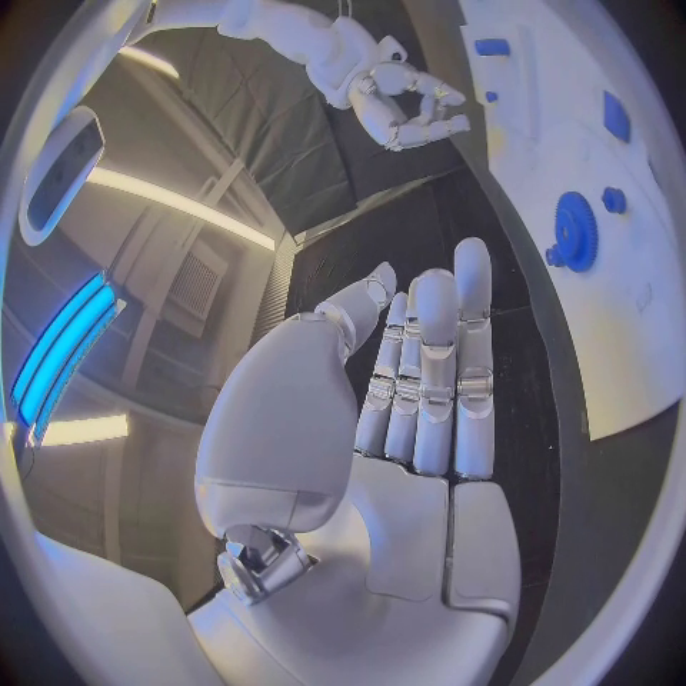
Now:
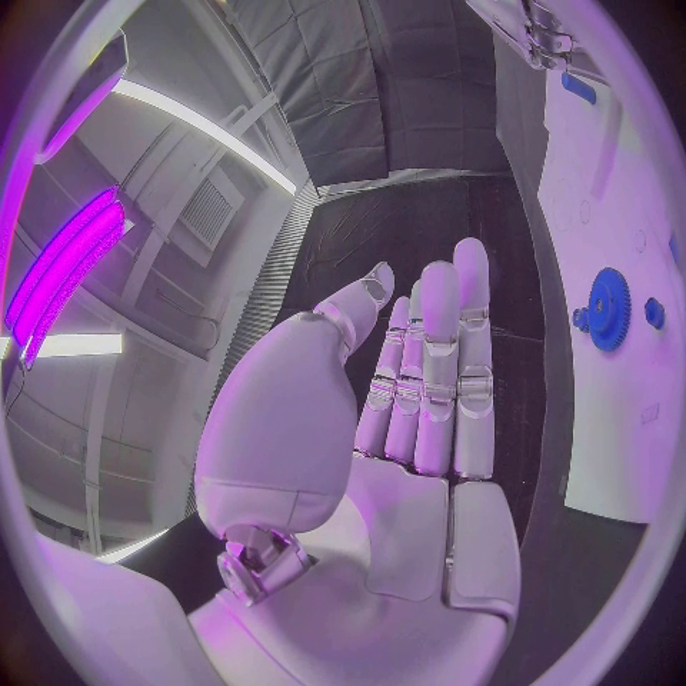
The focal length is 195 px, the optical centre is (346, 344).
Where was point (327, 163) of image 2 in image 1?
[299, 211]
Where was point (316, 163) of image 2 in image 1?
[289, 214]
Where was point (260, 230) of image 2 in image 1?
[247, 291]
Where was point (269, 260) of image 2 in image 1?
[260, 316]
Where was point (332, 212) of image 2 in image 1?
[312, 255]
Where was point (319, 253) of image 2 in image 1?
[306, 297]
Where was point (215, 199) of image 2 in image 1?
[200, 270]
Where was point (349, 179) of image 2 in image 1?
[322, 220]
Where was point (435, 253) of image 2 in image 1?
[416, 263]
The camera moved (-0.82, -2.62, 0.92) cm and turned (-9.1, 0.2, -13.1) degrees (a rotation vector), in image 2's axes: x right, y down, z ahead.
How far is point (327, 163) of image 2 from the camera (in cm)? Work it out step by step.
Match in image 1: (299, 211)
Lens distortion: too large to triangulate
Depth ≈ 105.9 cm
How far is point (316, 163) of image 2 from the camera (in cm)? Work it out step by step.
Match in image 1: (289, 214)
Lens distortion: too large to triangulate
Depth ≈ 107.1 cm
